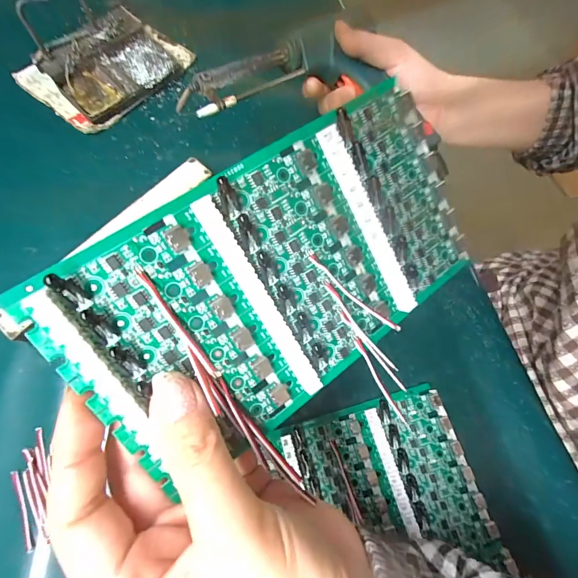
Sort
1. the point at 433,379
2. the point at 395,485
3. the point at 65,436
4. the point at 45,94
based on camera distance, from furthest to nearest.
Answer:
the point at 45,94, the point at 433,379, the point at 395,485, the point at 65,436

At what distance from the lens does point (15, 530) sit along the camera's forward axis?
0.779 feet

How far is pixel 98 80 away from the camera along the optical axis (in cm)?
32.8

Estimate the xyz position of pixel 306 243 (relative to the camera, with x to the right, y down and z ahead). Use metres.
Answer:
(0.008, -0.021, 0.150)

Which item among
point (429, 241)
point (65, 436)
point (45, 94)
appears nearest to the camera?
point (65, 436)

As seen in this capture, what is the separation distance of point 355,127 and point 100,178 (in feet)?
0.843

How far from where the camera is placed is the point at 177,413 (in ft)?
0.409

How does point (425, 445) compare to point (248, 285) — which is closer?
point (248, 285)

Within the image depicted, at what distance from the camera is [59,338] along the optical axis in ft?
0.375

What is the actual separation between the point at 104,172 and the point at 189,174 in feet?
0.281

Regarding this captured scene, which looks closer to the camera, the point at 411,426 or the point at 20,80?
the point at 411,426

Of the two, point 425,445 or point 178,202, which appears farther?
point 425,445

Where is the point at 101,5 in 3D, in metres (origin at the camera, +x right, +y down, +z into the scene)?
(-0.221, -0.333, 0.373)

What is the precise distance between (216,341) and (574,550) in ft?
0.908

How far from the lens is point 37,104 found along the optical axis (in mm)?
324

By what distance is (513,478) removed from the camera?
24.6 centimetres

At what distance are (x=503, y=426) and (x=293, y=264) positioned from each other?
21.6 cm

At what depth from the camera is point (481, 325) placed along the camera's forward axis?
10.96 inches

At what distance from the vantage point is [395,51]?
26.9 centimetres

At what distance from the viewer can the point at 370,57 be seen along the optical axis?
0.886ft

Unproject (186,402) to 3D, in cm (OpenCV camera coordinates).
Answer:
(-3.8, 4.1, 12.7)

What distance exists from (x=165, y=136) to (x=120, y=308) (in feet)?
0.863

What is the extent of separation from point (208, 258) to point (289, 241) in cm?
3.6
